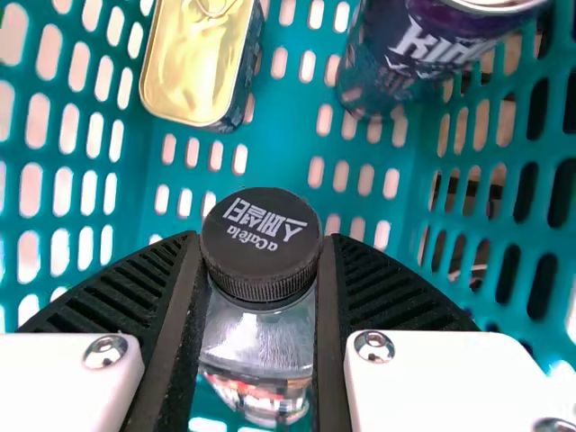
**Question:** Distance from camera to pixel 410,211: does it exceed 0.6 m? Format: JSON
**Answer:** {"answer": false}

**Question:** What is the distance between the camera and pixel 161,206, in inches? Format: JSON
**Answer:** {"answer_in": 10}

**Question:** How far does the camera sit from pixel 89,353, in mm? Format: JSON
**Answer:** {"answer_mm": 65}

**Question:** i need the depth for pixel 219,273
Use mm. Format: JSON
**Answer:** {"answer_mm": 104}

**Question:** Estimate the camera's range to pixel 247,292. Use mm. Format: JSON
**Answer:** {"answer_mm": 104}

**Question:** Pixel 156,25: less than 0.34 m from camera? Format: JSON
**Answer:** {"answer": true}

